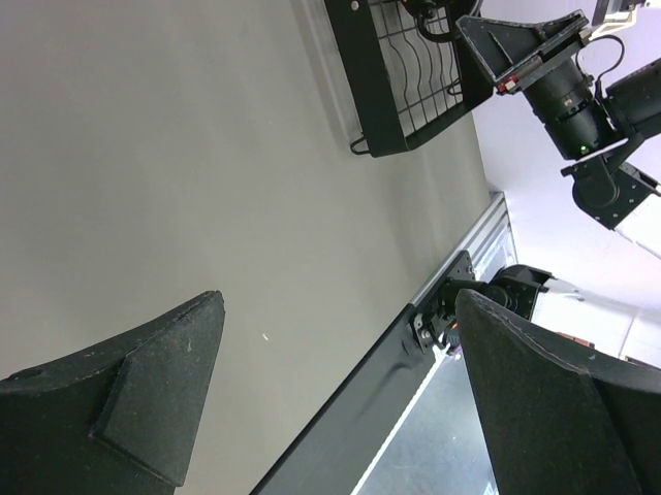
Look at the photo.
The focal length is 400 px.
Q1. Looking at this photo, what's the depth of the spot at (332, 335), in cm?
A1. 45.0 cm.

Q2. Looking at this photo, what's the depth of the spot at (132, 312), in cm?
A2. 29.3 cm.

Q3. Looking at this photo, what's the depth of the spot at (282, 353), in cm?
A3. 39.7 cm.

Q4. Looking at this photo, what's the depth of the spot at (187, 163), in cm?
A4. 32.2 cm.

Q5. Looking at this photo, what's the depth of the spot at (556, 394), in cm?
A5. 8.0 cm.

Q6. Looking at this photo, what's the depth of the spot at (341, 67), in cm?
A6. 45.5 cm.

